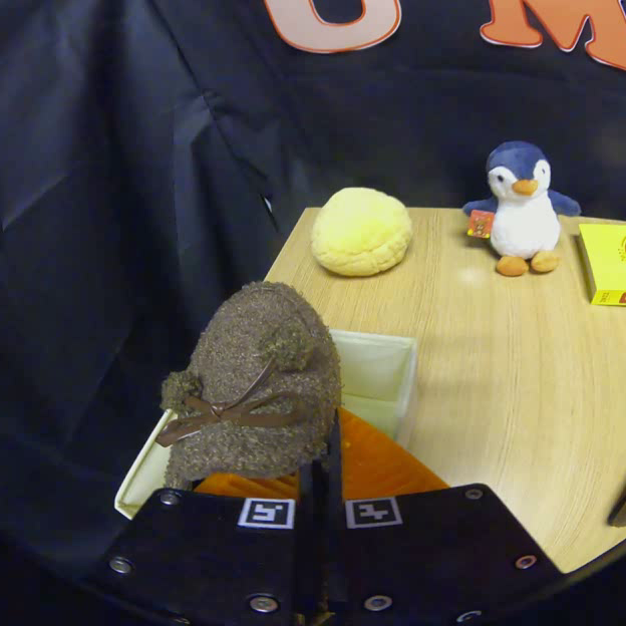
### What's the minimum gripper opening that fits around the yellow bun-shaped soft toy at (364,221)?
roughly 15.4 centimeters

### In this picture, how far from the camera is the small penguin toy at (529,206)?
roughly 42.4 centimeters

